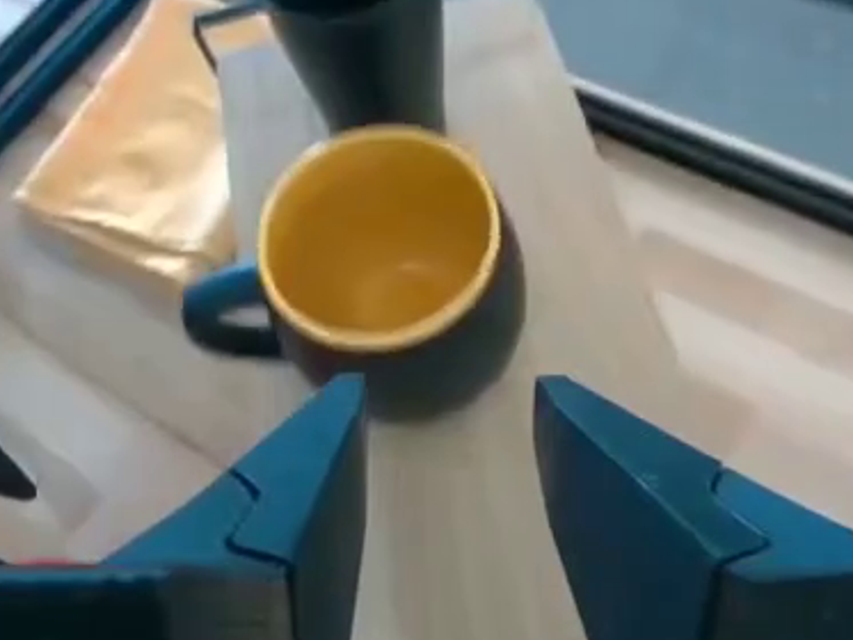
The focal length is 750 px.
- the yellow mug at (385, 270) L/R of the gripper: left
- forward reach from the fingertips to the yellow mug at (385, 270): 8.0 in
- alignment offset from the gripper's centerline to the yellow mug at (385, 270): left 0.8 in, down 2.0 in
